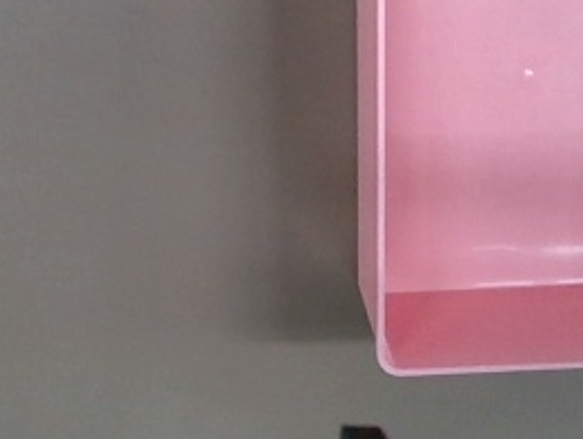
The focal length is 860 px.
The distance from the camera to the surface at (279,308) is 0.62 m.
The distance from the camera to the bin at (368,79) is 0.52 m.
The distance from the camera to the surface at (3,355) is 0.61 m.
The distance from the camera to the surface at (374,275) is 0.54 m.
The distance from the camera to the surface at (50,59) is 0.55 m.
